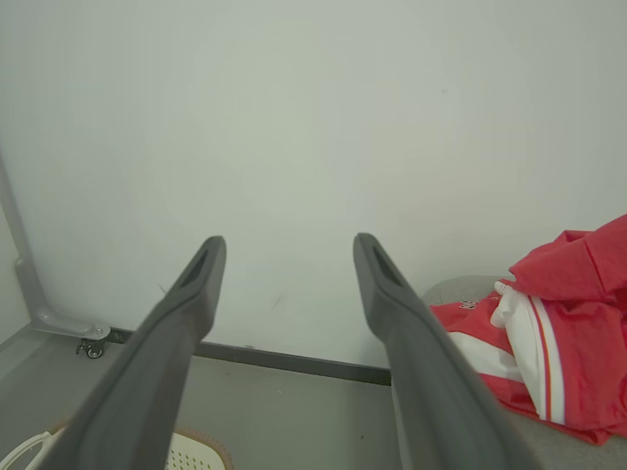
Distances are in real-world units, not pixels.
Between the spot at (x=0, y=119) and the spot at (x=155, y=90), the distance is 0.310 meters.
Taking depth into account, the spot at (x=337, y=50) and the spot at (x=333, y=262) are 0.328 meters apart.
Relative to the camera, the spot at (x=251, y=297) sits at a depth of 0.600 meters.
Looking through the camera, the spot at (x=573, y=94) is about 0.490 meters away.
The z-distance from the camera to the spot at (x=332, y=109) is 0.515 meters.
